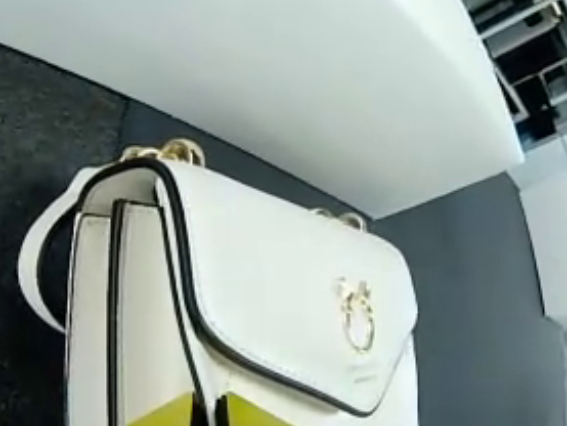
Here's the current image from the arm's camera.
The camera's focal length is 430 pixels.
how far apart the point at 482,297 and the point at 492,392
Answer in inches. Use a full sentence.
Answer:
distance from the point at 482,297 to the point at 492,392 is roughly 5.1 in
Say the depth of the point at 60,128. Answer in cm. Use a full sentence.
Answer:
In camera coordinates, the point at 60,128 has a depth of 20.1 cm.
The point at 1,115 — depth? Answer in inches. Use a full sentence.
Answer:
The point at 1,115 sits 7.0 in from the camera.
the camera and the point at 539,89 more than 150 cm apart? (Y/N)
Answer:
Y.
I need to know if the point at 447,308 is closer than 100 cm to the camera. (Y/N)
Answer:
Y.
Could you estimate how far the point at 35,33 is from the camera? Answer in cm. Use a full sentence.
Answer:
In this image, the depth of the point at 35,33 is roughly 18.2 cm.
